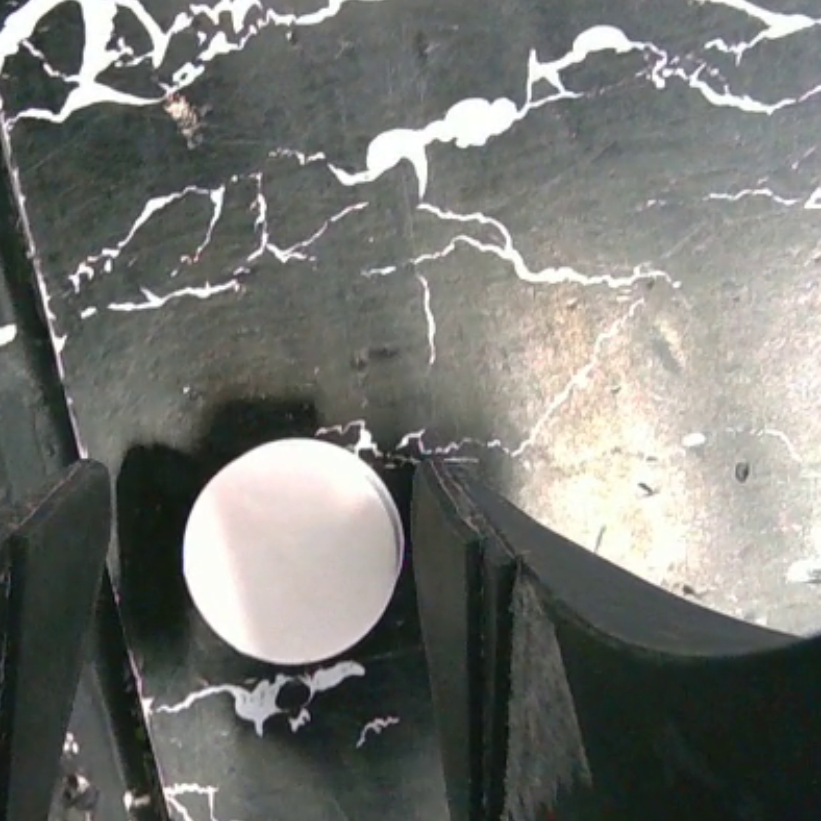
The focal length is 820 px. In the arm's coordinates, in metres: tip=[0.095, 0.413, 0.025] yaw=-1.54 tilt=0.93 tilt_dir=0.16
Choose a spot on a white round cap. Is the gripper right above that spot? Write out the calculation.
White round cap: pixel (294, 532)
Spot straight below the gripper: (259, 475)
Error right in the picture ≈ 0.007 m
Error up in the picture ≈ -0.010 m
Picture right, in the arm's axes = (cos(yaw), sin(yaw)) = (cos(-1.54), sin(-1.54)) = (0.031, -1.000)
Picture up, in the arm's axes = (-sin(yaw), cos(yaw)) = (1.000, 0.031)
Move = error right · picture right + error up · picture up = 0.007 · (0.031, -1.000) + (-0.010) · (1.000, 0.031) = (-0.010, -0.007) m
New position = tip + move = (0.095, 0.413) + (-0.010, -0.007) = (0.085, 0.406) m
Distance to move = √((-0.010)² + (-0.007)²) = 0.012 m
Lined up (within 0.02 m)? 0.012 < 0.02, so yes
